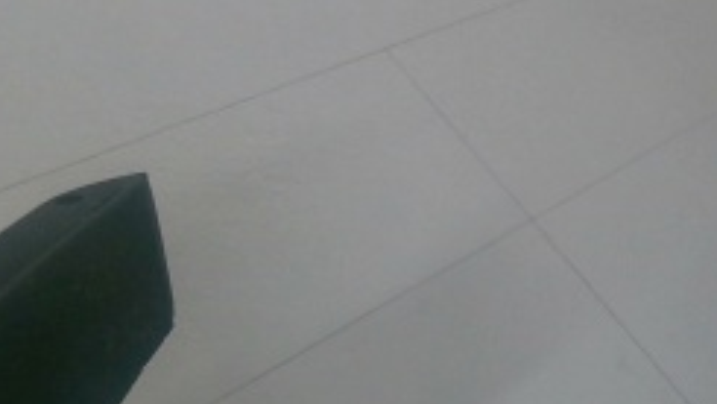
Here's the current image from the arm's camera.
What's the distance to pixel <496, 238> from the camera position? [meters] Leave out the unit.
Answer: 0.21
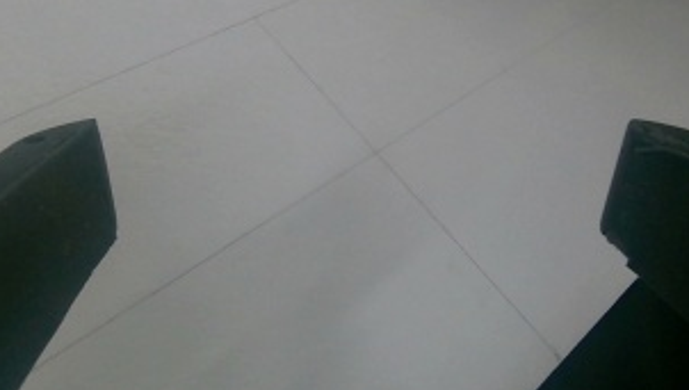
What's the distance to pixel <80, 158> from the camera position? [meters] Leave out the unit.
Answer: 0.08
